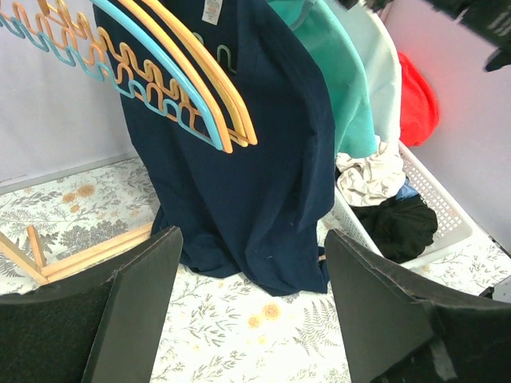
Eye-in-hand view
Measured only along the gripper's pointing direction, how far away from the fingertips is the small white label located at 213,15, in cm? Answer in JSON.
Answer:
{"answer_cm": 33.0}
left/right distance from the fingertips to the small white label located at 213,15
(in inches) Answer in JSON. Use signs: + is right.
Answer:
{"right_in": -2.0}
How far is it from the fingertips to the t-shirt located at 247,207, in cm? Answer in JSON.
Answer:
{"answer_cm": 39.5}
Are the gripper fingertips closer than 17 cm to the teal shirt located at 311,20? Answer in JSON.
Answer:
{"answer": false}
